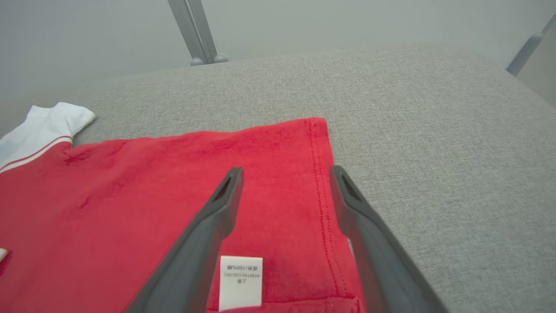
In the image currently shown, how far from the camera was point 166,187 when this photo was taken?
18.8 centimetres

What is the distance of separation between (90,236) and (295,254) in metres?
0.164

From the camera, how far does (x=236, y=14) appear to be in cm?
53.0

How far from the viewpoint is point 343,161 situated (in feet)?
0.640

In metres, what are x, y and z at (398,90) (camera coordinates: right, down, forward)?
(0.145, -0.077, 0.254)

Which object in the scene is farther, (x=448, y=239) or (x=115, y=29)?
(x=115, y=29)

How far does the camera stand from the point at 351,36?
583 mm

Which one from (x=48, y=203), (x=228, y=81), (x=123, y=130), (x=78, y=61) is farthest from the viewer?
(x=78, y=61)

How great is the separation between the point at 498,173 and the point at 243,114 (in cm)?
24.7

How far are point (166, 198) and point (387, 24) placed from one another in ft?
2.196

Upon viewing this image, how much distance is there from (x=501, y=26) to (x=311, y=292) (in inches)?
34.77

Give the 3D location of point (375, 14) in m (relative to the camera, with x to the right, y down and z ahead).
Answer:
(0.254, -0.364, 0.543)

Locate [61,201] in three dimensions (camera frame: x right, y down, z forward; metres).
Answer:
(-0.198, 0.042, 0.188)

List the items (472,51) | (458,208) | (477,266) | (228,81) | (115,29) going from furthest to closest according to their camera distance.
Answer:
(115,29), (472,51), (228,81), (458,208), (477,266)

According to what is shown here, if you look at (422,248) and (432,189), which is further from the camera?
(432,189)

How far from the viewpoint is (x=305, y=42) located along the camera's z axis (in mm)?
592

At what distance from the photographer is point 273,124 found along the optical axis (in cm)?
22.9

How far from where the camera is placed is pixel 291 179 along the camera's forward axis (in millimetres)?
185

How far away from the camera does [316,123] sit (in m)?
0.215

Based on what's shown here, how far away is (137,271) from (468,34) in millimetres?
894

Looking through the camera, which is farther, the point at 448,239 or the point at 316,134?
the point at 316,134

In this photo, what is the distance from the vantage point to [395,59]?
1.000 feet

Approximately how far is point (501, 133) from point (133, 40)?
2.503ft
